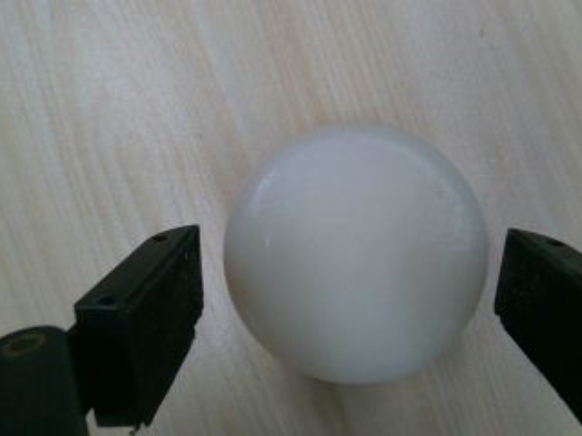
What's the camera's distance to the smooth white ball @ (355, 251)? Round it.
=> 9 centimetres
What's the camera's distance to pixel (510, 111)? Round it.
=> 12 centimetres
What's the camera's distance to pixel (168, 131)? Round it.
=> 13 centimetres
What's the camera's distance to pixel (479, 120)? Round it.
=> 12 centimetres
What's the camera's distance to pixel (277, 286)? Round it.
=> 9 centimetres
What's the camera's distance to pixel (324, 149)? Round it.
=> 9 centimetres
